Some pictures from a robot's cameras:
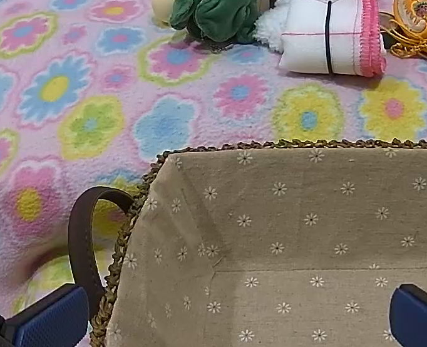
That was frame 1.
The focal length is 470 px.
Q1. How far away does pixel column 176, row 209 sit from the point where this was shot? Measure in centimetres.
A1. Approximately 29.7 cm.

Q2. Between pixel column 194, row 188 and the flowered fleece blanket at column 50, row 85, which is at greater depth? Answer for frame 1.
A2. The flowered fleece blanket at column 50, row 85 sits farther back.

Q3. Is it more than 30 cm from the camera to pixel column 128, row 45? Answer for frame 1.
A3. Yes.

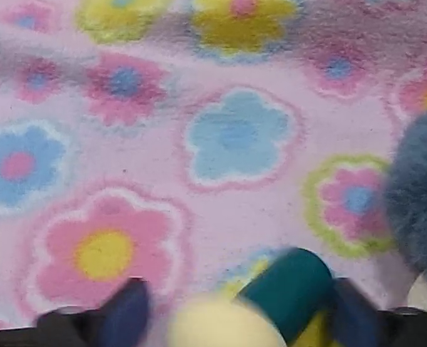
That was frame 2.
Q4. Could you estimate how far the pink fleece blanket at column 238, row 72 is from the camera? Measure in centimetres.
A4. Depth: 23.1 cm.

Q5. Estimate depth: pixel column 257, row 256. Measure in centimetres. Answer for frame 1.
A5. Looks like 33.5 cm.

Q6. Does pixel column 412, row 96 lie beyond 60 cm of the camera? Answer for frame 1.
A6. No.

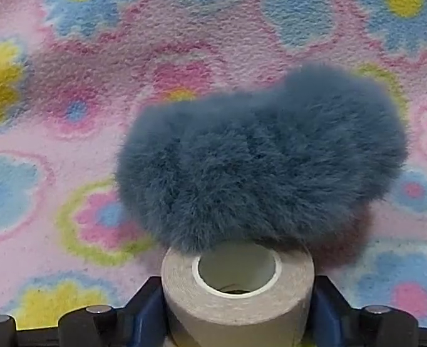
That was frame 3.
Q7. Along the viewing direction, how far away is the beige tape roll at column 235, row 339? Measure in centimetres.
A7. The depth is 12.4 cm.

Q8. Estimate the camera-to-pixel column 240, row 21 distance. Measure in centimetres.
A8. The depth is 25.6 cm.

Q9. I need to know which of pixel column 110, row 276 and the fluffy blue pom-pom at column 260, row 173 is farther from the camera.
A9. The farther one is pixel column 110, row 276.

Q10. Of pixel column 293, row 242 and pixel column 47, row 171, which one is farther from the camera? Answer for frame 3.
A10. Pixel column 47, row 171 is the farther one.

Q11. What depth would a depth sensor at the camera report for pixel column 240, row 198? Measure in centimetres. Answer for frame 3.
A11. Depth: 13.7 cm.

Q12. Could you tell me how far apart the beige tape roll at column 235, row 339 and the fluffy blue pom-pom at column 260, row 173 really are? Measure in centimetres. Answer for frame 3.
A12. Just about 4.8 cm.

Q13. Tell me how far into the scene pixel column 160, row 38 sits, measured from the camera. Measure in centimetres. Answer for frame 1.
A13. Close to 41.6 cm.

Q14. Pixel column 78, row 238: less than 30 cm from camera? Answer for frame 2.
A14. Yes.

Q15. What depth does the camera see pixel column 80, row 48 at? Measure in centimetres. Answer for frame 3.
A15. Roughly 24.4 cm.

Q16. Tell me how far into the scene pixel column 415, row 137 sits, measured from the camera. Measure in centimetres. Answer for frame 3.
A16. About 24.4 cm from the camera.

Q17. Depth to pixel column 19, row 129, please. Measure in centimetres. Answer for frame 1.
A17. It's about 35.5 cm away.

